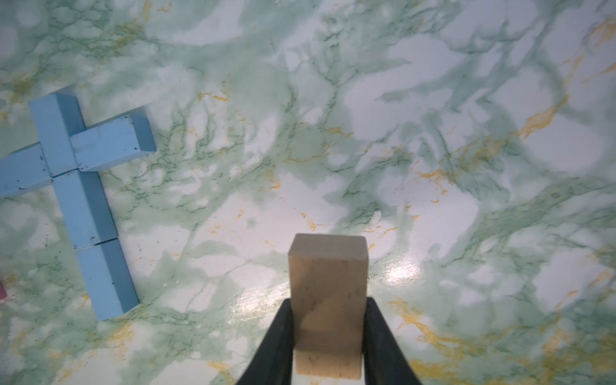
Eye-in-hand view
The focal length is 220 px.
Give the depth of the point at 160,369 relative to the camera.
about 20.2 centimeters

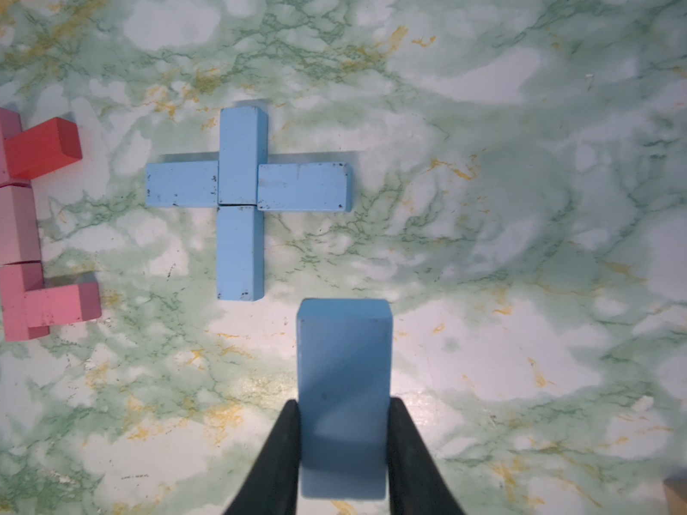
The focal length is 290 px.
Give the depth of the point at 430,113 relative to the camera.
about 18.1 centimeters

